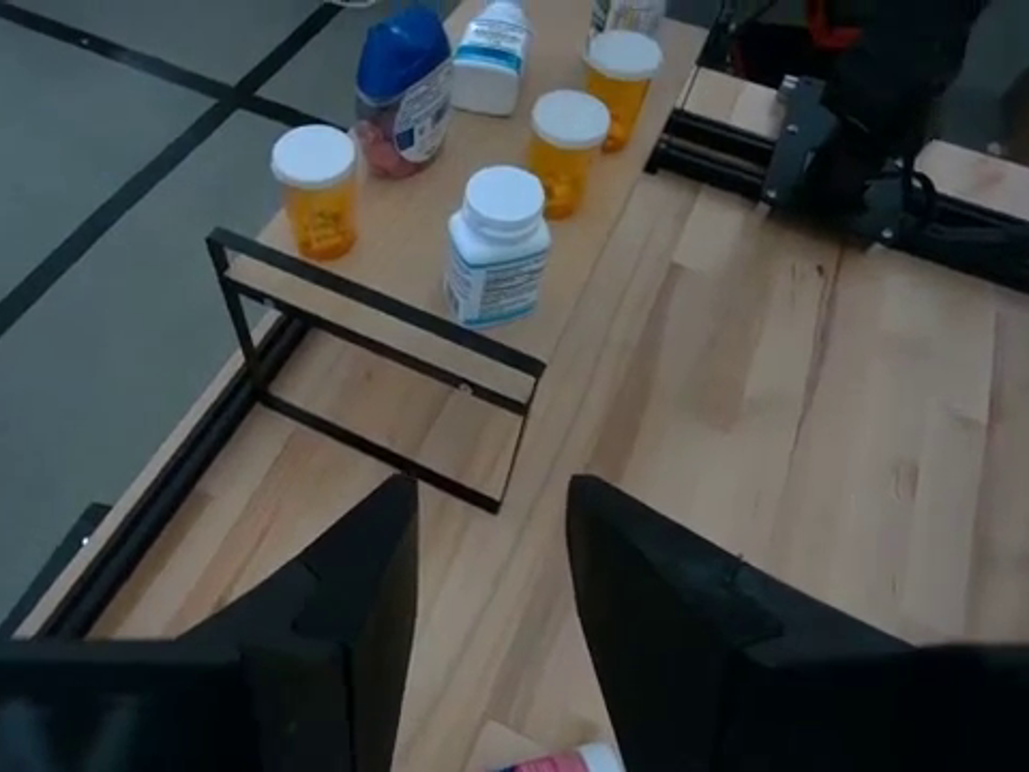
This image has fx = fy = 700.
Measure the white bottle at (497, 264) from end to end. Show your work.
True span ≈ 8.6 cm
Edges: (495, 321), (502, 165)
Span in pixels = √((502 - 495)² + (321 - 165)²) = 156 px
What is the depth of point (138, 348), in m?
1.562
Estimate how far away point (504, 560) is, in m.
0.480
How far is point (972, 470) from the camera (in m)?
0.532
